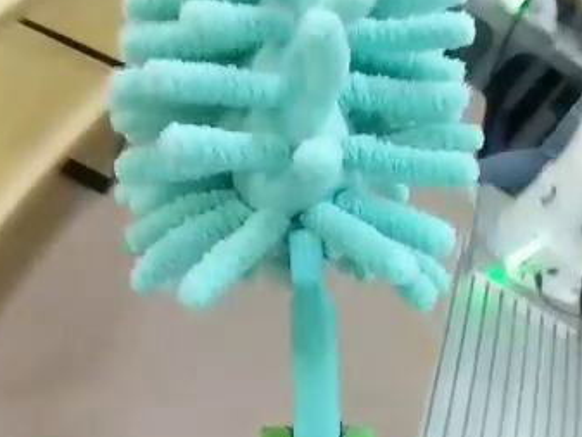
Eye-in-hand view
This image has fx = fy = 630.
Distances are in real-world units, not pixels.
1. How far from the point at (2, 26) is the point at (40, 40)?
288 mm or so.
2. Tell me the distance between the camera and the point at (99, 57).
Maybe 545 mm.
3. Which lies at the greater depth: the point at (2, 26) or the point at (52, 287)?
I think the point at (52, 287).
4. Check whether the distance from the camera to the point at (182, 349) is below 300 mm. Return a boolean.
false
